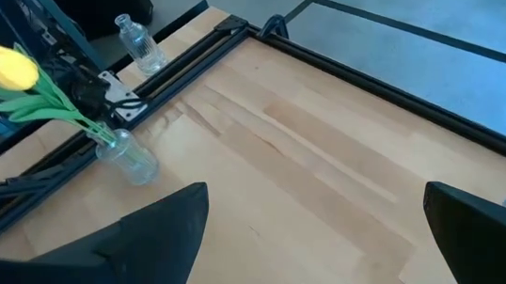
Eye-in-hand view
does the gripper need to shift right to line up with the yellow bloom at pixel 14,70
No.
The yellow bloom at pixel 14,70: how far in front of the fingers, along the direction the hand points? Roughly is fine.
About 24 centimetres.
